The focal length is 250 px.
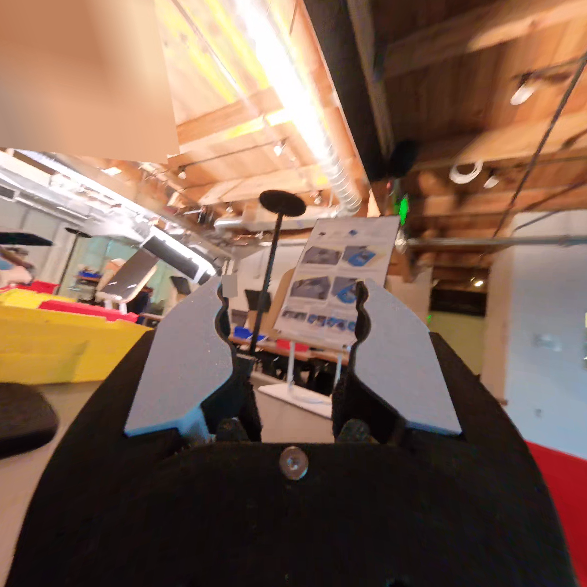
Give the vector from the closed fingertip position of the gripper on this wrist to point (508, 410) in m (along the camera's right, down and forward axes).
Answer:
(3.137, 1.721, 3.452)

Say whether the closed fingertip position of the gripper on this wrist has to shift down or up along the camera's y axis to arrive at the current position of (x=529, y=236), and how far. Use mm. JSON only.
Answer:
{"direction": "up", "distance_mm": 889}

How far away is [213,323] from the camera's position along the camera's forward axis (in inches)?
3.61

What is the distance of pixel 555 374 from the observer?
3.434 meters

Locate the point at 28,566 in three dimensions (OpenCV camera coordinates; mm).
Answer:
(-43, 45, 40)

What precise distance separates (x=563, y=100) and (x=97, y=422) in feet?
10.519

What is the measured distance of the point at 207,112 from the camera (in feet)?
10.616

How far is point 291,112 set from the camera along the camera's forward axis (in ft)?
6.781

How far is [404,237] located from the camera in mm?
4368

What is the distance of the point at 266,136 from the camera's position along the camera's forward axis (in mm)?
3451

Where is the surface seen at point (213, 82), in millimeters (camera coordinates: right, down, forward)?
(-905, -2398, 2797)

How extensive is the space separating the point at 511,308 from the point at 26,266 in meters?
5.165

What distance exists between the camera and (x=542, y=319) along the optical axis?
11.933 ft

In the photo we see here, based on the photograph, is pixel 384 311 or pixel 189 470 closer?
pixel 189 470

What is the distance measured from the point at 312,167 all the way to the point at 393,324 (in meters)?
4.187

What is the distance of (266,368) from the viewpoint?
215.8 centimetres

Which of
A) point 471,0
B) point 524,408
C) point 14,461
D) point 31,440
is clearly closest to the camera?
point 14,461

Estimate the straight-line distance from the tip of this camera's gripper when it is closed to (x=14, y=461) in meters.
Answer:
0.319

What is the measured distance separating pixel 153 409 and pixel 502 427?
3.43 inches

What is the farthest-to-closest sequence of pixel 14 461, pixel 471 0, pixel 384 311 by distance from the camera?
pixel 471 0 > pixel 14 461 > pixel 384 311

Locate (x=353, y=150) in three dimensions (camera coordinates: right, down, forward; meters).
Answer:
(0.833, -1.977, 3.399)

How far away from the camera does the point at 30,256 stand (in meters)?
4.669

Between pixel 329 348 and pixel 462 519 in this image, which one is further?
pixel 329 348

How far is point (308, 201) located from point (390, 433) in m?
5.008

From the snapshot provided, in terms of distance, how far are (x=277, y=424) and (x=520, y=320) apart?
4.819 meters

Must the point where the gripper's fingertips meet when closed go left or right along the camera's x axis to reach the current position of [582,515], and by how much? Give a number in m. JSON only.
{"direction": "right", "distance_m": 0.289}
